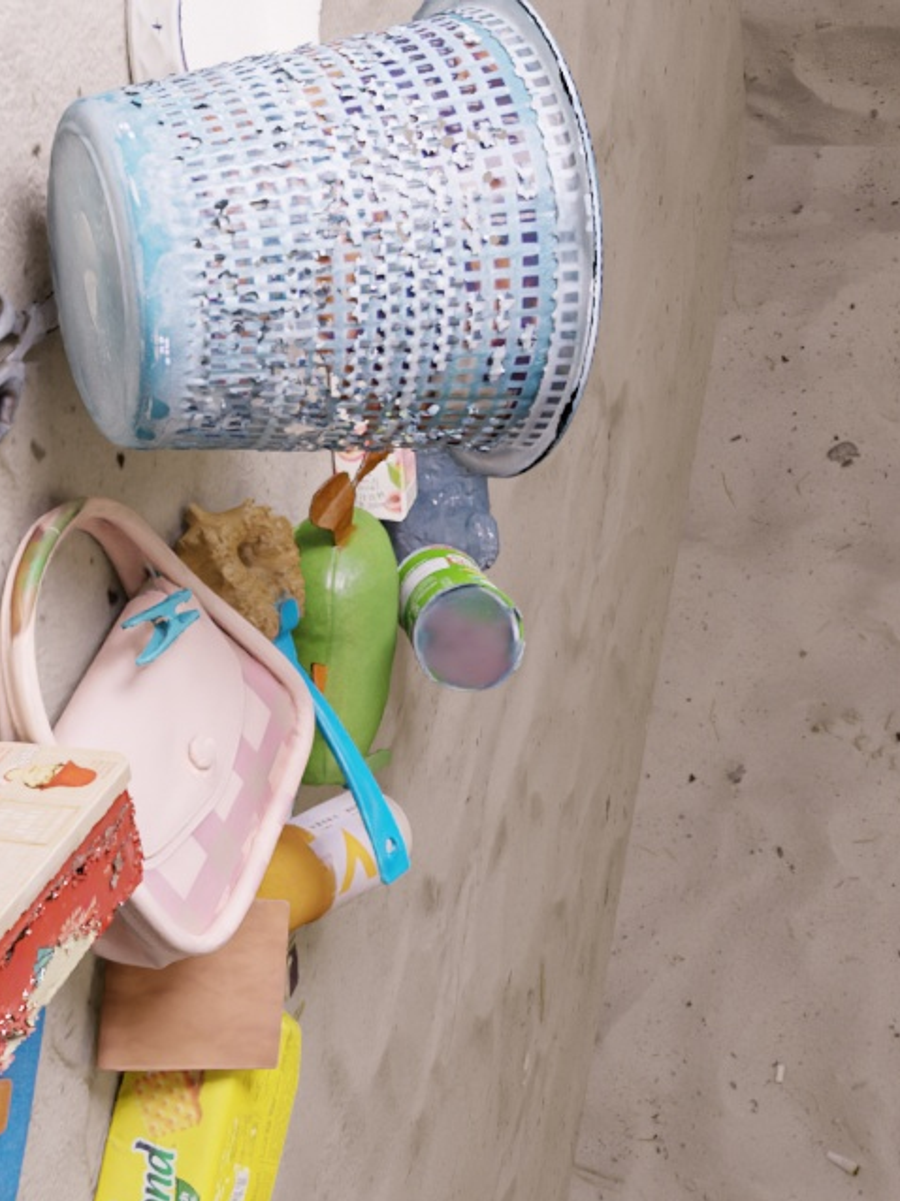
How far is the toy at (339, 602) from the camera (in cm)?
115.4
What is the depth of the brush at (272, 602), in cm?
102.3
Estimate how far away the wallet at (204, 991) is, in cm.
98.8
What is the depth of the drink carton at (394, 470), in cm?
124.6
